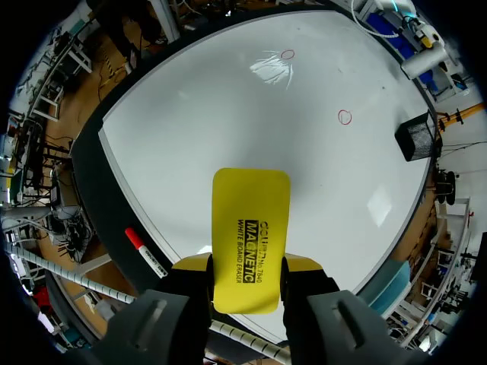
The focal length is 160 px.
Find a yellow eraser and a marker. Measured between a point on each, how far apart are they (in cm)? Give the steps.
Yellow eraser: at (251, 198), depth ~ 9.1 cm
Marker: at (156, 266), depth ~ 19.3 cm
Offset in the image plane ~ 18.2 cm
Depth offset = 19.3 - 9.1 = 10.2 cm
Distance = sqrt(offset in the image plane**2 + depth offset**2) = sqrt(18.2**2 + 10.2**2) = 20.9 cm
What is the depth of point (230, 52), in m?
0.219
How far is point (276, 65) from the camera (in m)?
0.218
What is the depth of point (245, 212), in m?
0.091
